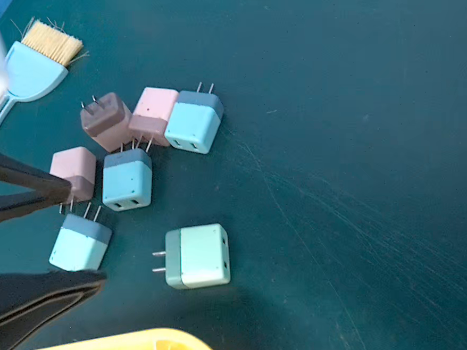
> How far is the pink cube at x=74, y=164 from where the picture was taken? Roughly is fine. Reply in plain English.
The camera sees the pink cube at x=74, y=164 at a depth of 35 cm.
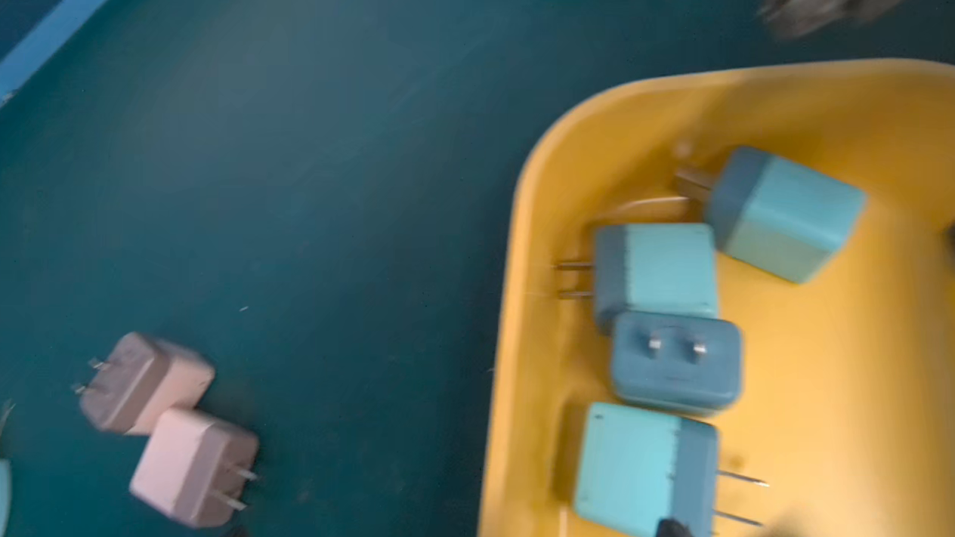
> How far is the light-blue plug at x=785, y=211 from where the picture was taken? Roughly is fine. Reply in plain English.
The camera sees the light-blue plug at x=785, y=211 at a depth of 18 cm.
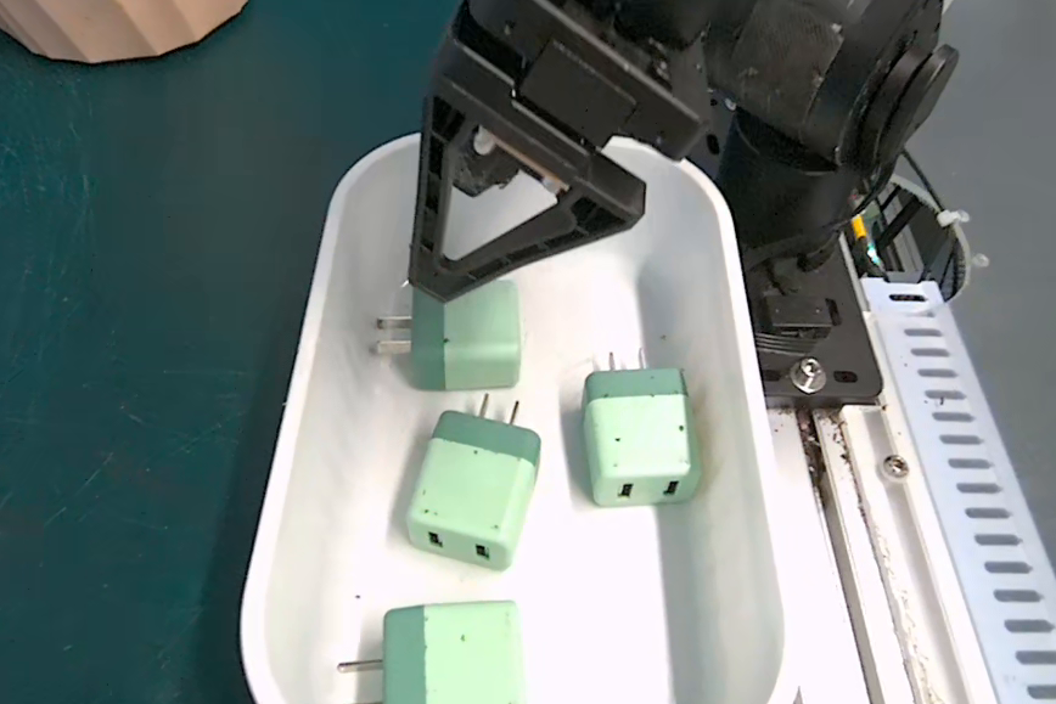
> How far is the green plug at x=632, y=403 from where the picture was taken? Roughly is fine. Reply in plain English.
The camera sees the green plug at x=632, y=403 at a depth of 31 cm.
